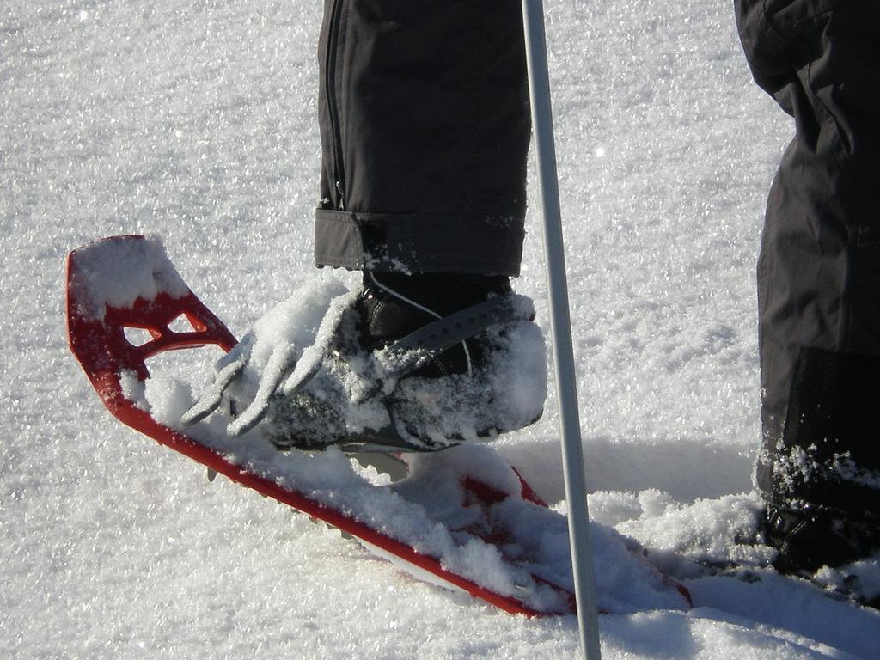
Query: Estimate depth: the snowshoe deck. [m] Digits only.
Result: 1.44
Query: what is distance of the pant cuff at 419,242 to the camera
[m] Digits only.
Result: 1.38
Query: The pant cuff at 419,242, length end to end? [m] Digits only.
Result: 0.18
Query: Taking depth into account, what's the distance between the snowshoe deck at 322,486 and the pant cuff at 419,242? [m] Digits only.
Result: 0.25
